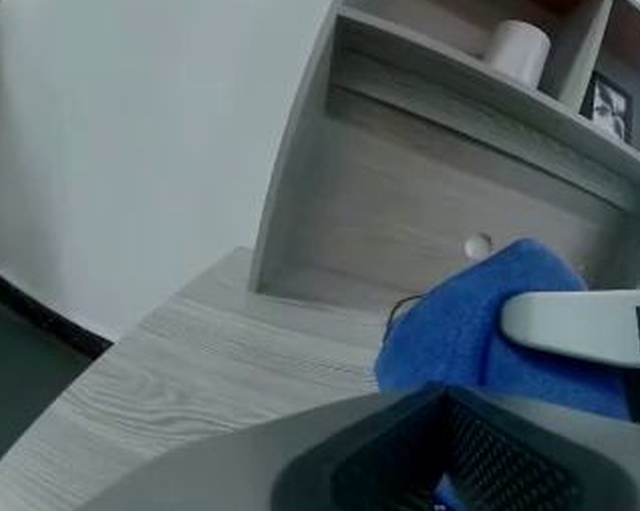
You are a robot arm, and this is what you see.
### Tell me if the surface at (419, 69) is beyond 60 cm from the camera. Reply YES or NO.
NO

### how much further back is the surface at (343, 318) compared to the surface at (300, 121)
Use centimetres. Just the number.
5.1

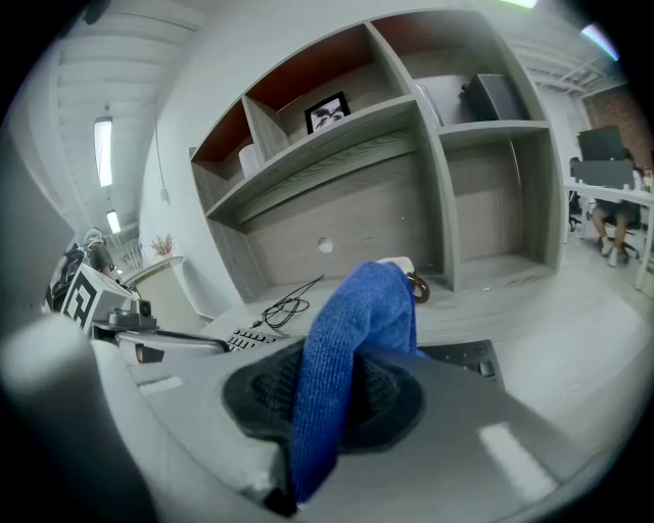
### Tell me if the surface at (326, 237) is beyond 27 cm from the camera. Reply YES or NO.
YES

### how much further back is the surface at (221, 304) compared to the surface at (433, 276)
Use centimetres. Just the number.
72.5

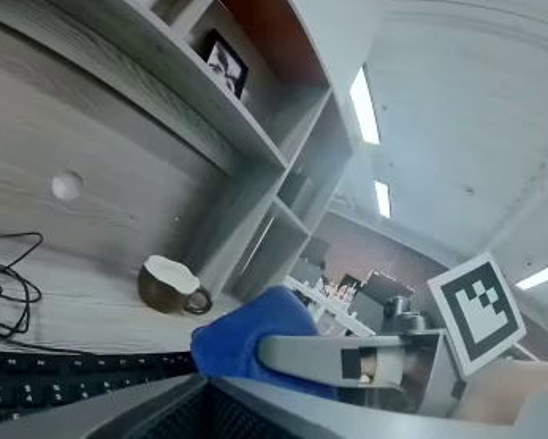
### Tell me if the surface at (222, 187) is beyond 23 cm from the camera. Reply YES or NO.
YES

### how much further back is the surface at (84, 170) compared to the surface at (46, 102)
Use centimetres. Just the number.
7.7

